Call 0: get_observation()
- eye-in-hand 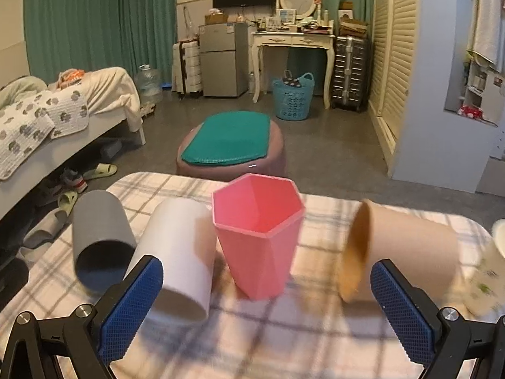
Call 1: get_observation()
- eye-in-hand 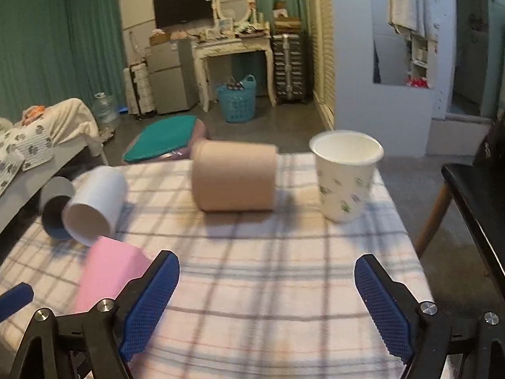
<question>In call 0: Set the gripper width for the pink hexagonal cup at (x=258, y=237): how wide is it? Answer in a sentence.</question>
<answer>To fit around the pink hexagonal cup at (x=258, y=237), the fingers should spread 0.059 metres.</answer>
